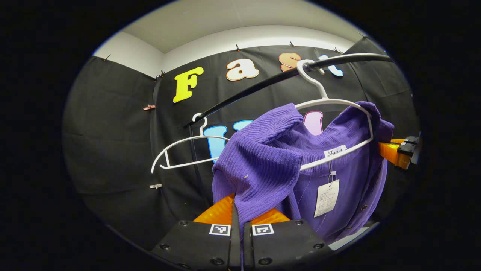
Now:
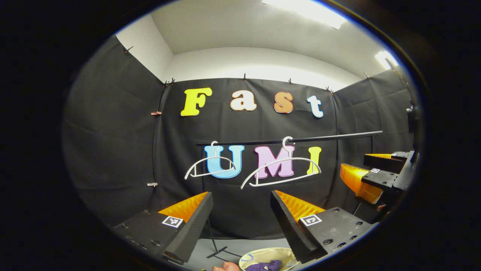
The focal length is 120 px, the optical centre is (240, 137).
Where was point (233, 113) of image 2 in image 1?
[232, 85]
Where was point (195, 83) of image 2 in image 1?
[185, 68]
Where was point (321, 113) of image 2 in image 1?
[340, 72]
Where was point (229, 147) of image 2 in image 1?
[234, 126]
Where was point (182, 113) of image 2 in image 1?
[174, 100]
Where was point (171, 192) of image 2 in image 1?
[179, 193]
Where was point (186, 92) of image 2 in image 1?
[176, 78]
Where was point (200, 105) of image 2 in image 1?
[193, 86]
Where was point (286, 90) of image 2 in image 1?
[290, 51]
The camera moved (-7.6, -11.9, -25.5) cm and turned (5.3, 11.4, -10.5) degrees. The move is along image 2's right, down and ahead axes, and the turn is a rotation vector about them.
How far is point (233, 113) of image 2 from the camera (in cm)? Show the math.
In image 1: (232, 85)
Lens distortion: too large to triangulate
Depth by eye ~ 102.5 cm
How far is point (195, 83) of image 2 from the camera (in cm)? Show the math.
In image 1: (185, 68)
Lens distortion: too large to triangulate
Depth by eye ~ 105.8 cm
